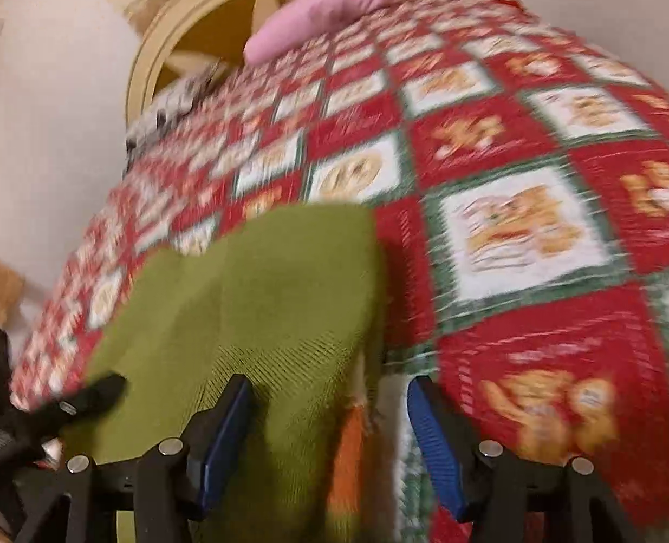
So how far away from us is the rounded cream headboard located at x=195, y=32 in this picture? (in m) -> 1.138 m
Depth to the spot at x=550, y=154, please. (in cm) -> 15.4 cm
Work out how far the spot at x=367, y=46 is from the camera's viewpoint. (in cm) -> 48.9 cm
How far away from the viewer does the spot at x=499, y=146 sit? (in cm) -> 17.6 cm
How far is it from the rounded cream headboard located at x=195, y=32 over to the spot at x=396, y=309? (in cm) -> 163.8 cm
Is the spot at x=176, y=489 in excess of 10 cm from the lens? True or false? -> False
